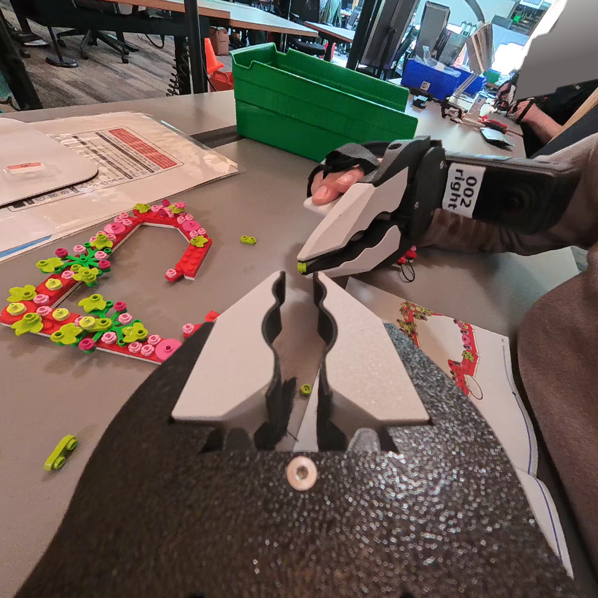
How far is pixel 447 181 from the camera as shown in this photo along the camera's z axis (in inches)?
8.46

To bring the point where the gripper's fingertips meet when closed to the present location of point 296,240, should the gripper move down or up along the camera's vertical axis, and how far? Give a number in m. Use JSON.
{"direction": "up", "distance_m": 0.052}

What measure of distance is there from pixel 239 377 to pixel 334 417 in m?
0.031

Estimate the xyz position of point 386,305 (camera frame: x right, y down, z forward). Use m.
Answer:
(0.089, 0.006, 0.255)

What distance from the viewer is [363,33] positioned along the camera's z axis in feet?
3.694

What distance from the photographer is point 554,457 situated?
18.0 cm

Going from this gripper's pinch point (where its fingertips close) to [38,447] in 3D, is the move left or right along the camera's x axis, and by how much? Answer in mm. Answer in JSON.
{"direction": "left", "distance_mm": 137}

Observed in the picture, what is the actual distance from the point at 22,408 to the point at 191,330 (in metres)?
0.095

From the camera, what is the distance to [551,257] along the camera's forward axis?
407 mm

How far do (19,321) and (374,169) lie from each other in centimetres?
24.9

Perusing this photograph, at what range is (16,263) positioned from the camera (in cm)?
19.4

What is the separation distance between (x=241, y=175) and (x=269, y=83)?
14.4 cm

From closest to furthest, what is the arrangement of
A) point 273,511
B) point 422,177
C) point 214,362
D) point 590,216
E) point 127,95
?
point 273,511, point 214,362, point 422,177, point 590,216, point 127,95

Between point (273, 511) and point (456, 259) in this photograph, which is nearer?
point (273, 511)

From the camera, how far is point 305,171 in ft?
1.322

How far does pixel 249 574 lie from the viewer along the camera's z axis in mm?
38

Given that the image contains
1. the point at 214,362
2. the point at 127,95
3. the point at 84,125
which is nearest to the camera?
the point at 214,362

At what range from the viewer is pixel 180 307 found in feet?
0.661

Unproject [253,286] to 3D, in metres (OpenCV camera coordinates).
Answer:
(-0.042, -0.011, 0.232)

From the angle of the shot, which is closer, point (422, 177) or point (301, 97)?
point (422, 177)

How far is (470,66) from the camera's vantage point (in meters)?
1.621

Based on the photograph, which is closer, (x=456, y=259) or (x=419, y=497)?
(x=419, y=497)

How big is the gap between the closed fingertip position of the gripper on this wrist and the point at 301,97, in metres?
0.350

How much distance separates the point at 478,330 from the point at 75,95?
3.265 m

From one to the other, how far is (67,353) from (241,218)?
0.200 meters

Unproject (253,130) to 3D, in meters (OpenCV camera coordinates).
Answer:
(-0.077, -0.281, 0.418)

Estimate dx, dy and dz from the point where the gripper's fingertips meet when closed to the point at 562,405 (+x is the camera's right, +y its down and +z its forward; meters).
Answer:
(0.195, 0.094, 0.033)
